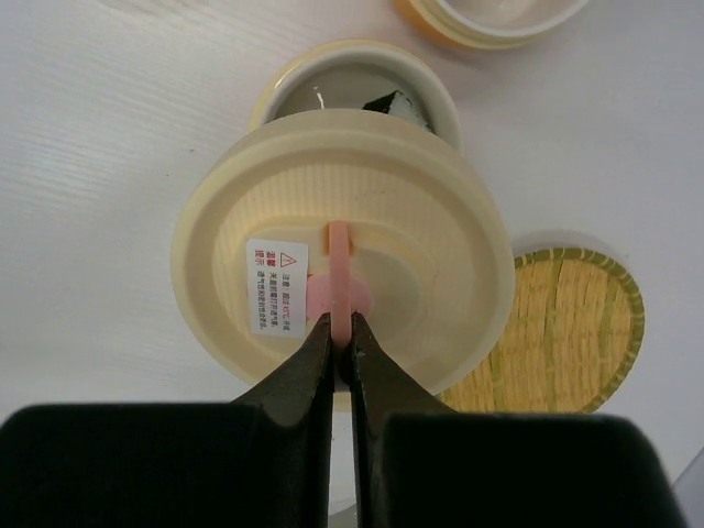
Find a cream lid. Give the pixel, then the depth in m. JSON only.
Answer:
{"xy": [440, 275], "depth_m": 0.142}

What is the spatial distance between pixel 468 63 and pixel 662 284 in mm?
245

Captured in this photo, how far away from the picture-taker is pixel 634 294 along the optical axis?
1.046 feet

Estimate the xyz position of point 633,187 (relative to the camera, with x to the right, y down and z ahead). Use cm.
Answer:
(20.2, -5.8, 30.6)

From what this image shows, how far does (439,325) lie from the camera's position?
152 millimetres

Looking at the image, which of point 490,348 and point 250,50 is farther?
point 250,50

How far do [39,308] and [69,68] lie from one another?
0.495 feet

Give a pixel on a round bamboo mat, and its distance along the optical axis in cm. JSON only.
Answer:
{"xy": [567, 330], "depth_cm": 33.9}

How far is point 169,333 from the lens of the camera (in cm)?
29.8

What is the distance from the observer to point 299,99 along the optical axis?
214 millimetres

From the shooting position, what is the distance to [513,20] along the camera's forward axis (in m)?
0.226

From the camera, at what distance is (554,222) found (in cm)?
30.8

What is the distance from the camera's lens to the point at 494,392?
13.84 inches

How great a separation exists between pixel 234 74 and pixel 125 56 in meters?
0.057

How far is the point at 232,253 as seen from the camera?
14.4cm

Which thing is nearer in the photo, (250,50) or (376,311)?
(376,311)

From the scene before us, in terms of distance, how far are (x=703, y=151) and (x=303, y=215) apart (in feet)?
1.055

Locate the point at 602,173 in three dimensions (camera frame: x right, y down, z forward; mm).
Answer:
(174, -66, 297)

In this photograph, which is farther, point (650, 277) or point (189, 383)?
point (650, 277)
